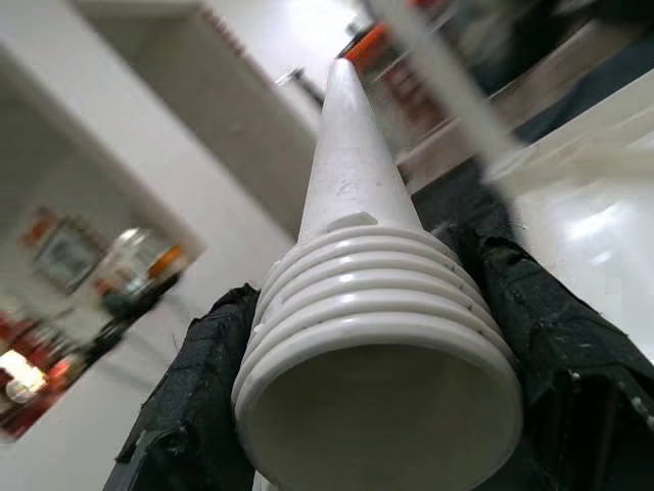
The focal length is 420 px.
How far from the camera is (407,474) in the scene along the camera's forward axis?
76 millimetres

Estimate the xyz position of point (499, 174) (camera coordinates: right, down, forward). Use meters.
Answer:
(0.199, -0.078, 0.479)

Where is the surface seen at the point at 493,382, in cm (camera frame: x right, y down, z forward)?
(2.7, 2.3, 6.8)

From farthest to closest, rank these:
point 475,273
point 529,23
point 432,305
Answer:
1. point 529,23
2. point 475,273
3. point 432,305

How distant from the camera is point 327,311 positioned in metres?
0.06

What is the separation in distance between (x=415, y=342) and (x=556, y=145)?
1.531ft

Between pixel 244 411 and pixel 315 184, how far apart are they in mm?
68

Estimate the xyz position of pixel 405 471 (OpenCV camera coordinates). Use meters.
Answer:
(0.014, 0.042, 0.077)

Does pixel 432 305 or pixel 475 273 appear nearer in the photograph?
pixel 432 305

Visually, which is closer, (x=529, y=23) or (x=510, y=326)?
(x=510, y=326)

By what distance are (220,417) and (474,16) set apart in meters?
1.05

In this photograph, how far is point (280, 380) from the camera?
78 mm

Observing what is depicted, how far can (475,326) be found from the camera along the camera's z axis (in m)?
0.06

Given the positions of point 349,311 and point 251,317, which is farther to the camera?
point 251,317

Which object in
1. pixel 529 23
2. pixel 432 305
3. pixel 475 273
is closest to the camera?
pixel 432 305

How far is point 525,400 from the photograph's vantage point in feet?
0.21

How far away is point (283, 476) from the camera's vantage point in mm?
70

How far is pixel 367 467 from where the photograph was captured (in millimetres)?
77

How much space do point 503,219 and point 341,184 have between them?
1.277 ft

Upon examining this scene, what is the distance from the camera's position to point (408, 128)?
1.04m

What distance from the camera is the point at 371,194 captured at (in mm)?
98

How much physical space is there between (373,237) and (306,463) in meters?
0.04

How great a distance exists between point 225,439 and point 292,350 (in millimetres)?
19
